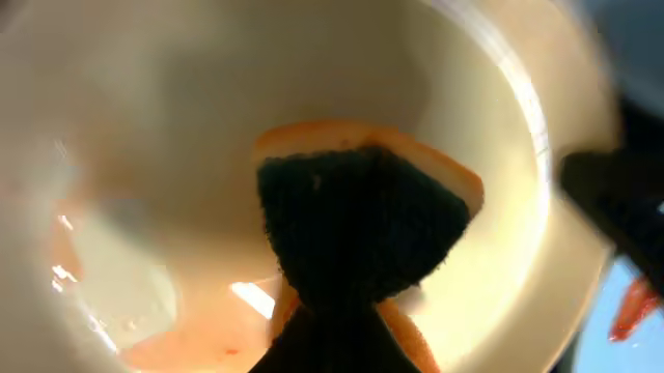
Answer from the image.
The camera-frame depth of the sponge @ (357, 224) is 7.0 centimetres.
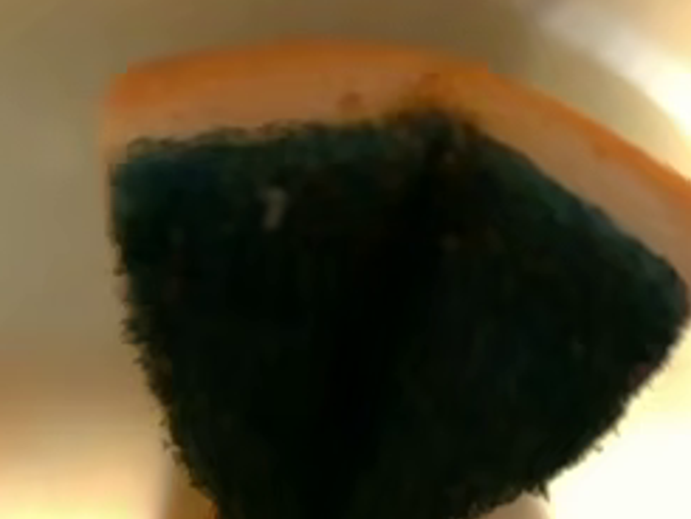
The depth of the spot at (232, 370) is 6.9 centimetres.
